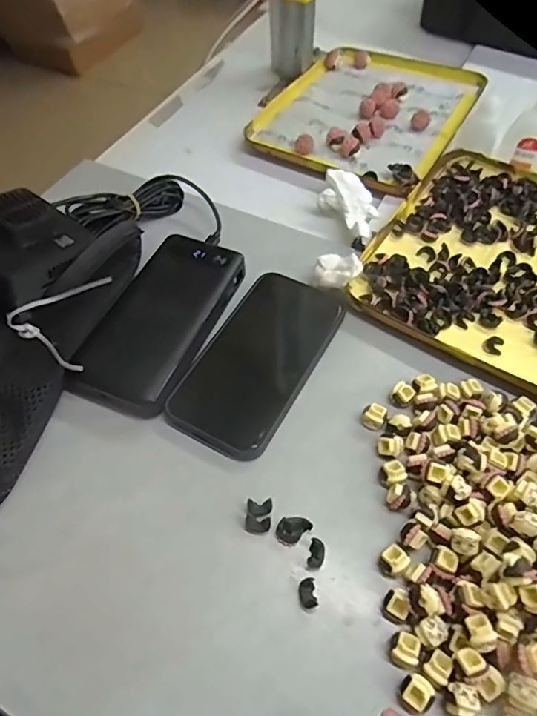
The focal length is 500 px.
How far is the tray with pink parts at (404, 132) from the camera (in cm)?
57.8
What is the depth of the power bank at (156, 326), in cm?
39.4
